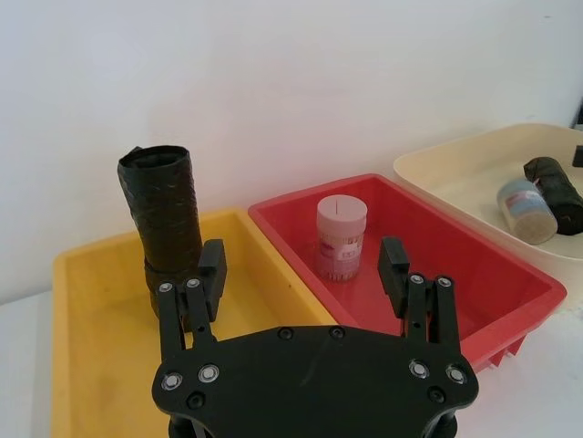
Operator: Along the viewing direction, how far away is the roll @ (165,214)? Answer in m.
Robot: 0.258 metres
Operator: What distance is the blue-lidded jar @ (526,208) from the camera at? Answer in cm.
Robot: 47.2 centimetres
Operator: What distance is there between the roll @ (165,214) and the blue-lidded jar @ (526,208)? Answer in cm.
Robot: 45.7 centimetres
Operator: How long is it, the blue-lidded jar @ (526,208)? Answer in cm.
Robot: 10.2 centimetres
